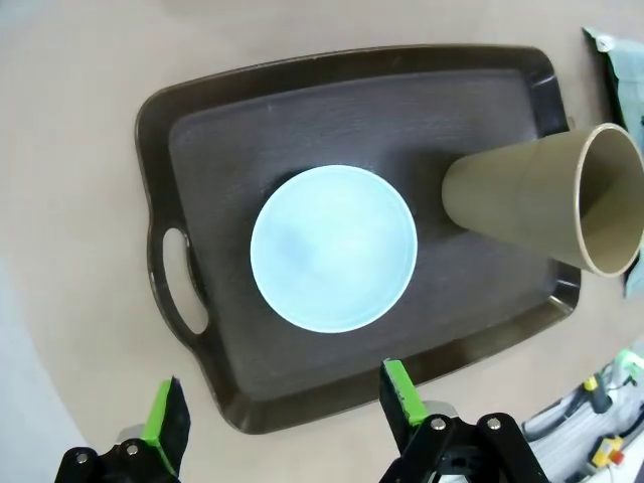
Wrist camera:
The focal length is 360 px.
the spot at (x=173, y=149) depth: 10.3in
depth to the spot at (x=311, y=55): 9.6in
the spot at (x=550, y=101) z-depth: 11.7in
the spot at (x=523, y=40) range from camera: 11.8in
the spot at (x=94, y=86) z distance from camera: 9.6in
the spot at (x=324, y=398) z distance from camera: 12.0in
